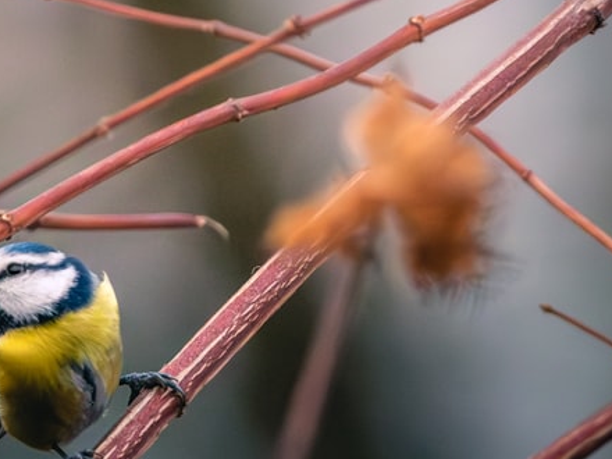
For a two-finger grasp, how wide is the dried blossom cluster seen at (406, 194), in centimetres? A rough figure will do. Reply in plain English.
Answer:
Maybe 5 centimetres.
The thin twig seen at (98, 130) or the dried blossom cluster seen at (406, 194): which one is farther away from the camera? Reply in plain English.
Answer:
The thin twig sits farther back.
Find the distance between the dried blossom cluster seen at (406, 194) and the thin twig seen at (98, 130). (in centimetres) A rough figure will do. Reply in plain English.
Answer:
Roughly 16 centimetres in a straight line.
